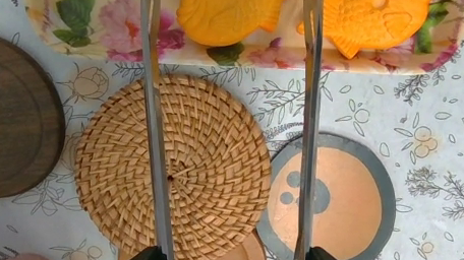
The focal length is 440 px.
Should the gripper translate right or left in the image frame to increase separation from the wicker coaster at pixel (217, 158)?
right

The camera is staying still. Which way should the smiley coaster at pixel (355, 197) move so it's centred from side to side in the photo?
left

